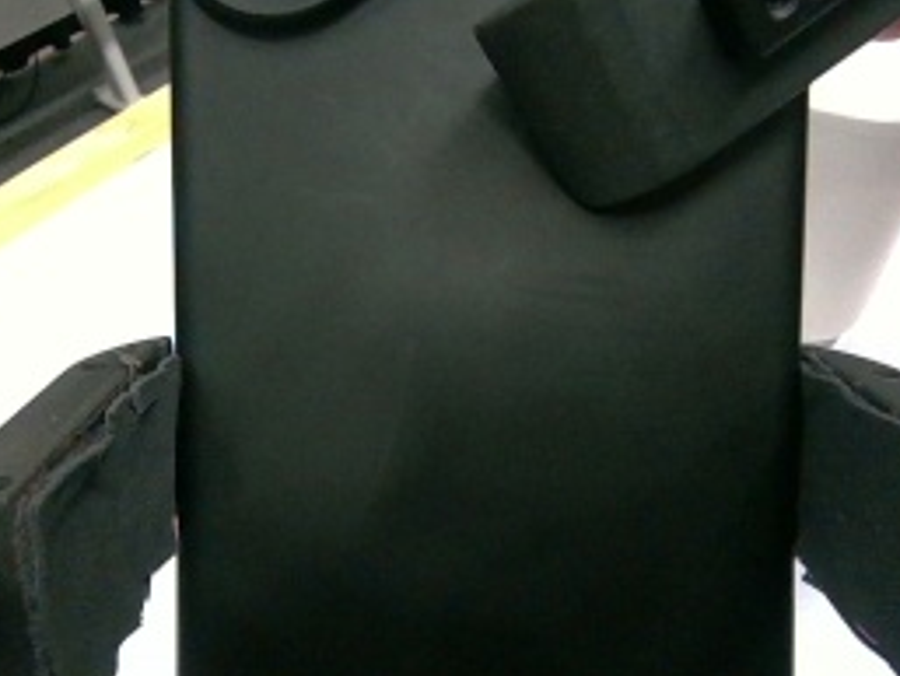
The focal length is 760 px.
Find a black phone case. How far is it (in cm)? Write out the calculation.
Pixel: (492, 411)
Opposite edges: (187, 360), (793, 360)
Size in pixels = 793 - 187 = 606 px
Real size ≈ 6.6 cm
Depth = focal length × real size / size in pixels = 760 × 6.6 / 606 = 8.3 cm
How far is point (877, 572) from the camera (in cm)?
7.4
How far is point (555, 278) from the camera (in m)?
0.081
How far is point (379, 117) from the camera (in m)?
0.083
